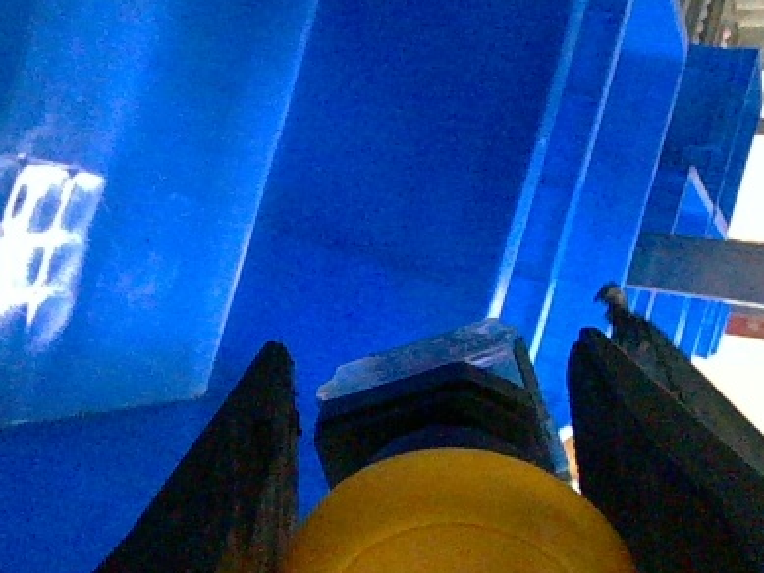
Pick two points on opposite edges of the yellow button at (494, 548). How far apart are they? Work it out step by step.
Physical size ≈ 3.1 cm
Edge pixels: (291, 548), (625, 548)
Size in pixels = 625 - 291 = 334 px
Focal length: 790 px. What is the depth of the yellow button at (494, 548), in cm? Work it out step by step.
Distance = focal length * physical size / size in pixels = 790 * 3.1 / 334 = 7.3 cm
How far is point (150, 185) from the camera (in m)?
0.400
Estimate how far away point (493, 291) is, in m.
0.403
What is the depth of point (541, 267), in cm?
50.6
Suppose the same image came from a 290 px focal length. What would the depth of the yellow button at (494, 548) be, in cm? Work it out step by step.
Distance = focal length * physical size / size in pixels = 290 * 3.1 / 334 = 2.7 cm
